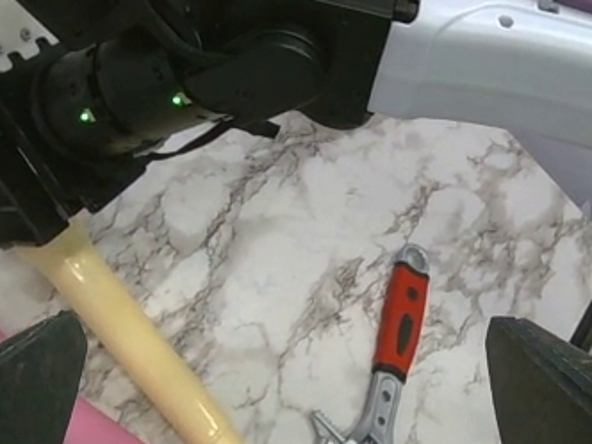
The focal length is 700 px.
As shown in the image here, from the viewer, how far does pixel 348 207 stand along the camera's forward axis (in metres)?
0.633

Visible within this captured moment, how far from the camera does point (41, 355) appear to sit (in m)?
0.129

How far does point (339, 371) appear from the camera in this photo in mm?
550

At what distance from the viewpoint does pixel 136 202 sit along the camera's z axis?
21.14 inches

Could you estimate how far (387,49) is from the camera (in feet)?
0.875

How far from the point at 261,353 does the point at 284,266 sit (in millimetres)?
80

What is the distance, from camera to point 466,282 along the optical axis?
25.92 inches

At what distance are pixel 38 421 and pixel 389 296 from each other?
0.488 metres

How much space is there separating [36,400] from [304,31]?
0.596ft

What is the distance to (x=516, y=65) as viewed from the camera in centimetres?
26.9

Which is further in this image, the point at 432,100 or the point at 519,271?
the point at 519,271

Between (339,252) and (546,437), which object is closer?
(546,437)

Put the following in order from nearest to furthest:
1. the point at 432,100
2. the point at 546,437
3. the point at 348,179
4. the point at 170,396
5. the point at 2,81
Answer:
1. the point at 546,437
2. the point at 432,100
3. the point at 2,81
4. the point at 170,396
5. the point at 348,179

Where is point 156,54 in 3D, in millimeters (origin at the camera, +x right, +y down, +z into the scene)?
(-59, -71, 299)

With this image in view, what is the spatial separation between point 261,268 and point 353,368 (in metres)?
0.109

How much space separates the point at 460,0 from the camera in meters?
0.265

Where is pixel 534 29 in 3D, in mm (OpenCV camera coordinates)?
(90, -73, 263)

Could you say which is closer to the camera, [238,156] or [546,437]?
[546,437]

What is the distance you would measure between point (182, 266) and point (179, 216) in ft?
0.140

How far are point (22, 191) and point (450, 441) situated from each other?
1.273 ft

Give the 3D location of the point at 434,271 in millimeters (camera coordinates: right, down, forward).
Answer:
(129, 47, 646)

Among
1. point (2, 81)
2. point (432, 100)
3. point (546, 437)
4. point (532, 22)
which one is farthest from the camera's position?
point (2, 81)

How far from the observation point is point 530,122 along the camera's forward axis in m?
0.290
